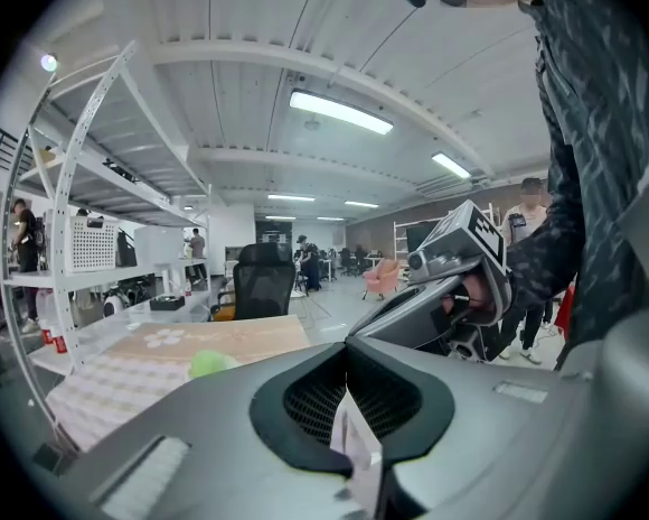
Am I right that the spot at pixel (281, 140) is closer to the camera than the spot at pixel (476, 260), or not? Answer in JSON.
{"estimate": false}
How far does the spot at pixel (281, 121) lie from the point of view of this shot in m? Answer in JSON.
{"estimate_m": 1.98}
Measure how far the spot at pixel (486, 203) and the spot at pixel (199, 168) are from each other. Answer in m. Answer in JSON.
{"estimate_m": 6.56}
Is the spot at pixel (363, 243) or is the spot at pixel (199, 168) the farther one from the camera? Answer in JSON.
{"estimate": "spot at pixel (363, 243)"}
Please report the distance between the lens and the spot at pixel (271, 303). Answer in m. Answer in JSON.
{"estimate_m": 1.20}
What is the depth value of the spot at pixel (486, 203) in m? Answer in JSON.
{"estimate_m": 2.79}
